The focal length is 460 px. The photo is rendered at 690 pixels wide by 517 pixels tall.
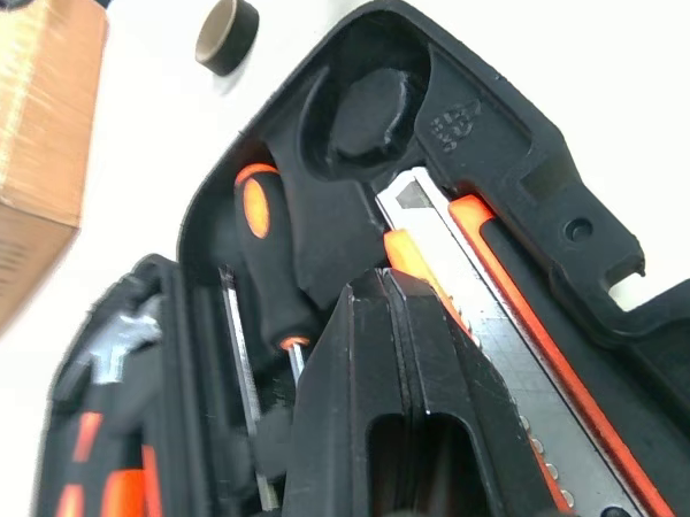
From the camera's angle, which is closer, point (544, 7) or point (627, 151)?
point (627, 151)

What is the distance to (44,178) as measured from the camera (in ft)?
1.31

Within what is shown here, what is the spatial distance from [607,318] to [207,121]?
25.6cm

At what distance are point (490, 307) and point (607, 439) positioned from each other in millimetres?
36

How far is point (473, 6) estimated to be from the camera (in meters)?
0.15

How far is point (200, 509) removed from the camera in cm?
12.9

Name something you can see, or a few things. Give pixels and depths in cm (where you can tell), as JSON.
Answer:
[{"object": "orange-edged utility knife", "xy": [496, 318], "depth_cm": 10.6}, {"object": "small grey-brown tape ring", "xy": [224, 32]}]

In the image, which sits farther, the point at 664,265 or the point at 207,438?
the point at 207,438

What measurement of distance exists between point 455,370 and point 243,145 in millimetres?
150

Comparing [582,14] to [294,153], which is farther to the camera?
[294,153]

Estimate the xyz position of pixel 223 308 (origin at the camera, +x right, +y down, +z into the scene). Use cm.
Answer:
(-4.6, 1.9, 17.5)

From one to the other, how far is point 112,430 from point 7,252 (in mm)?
327

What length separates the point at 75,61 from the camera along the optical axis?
502mm

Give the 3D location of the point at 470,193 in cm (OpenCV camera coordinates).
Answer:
(3.2, -1.7, 11.7)

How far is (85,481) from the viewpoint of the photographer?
17.6cm

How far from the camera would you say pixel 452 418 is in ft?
0.19

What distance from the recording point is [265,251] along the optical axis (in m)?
0.16

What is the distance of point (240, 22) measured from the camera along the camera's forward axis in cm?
26.6
